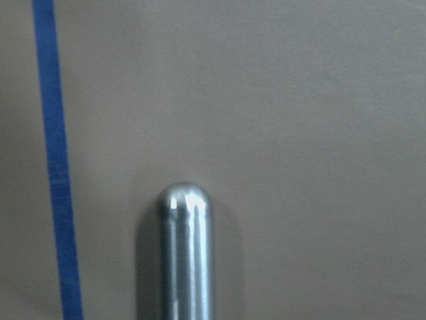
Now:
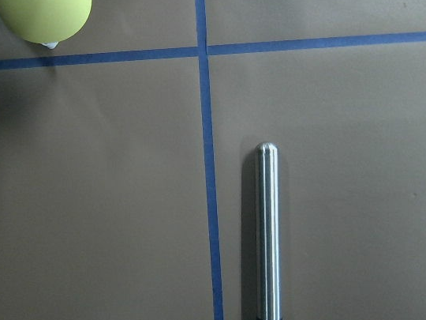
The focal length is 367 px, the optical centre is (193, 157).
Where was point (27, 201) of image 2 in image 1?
out of view
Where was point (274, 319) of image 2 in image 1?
out of view
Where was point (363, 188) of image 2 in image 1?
[416, 285]
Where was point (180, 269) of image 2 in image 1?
out of view
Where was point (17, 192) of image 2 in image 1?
out of view
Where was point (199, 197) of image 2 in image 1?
[47, 299]
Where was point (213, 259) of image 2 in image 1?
out of view
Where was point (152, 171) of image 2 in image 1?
out of view
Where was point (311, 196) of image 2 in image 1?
[293, 300]
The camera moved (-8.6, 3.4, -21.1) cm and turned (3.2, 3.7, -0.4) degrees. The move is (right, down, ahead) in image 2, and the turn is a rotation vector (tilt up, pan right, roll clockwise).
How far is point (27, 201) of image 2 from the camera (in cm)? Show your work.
Same point in image 1: out of view, so can't triangulate
Depth ~ 37.6 cm
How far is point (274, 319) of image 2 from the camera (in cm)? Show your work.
Same point in image 1: out of view, so can't triangulate
Depth ~ 36.6 cm
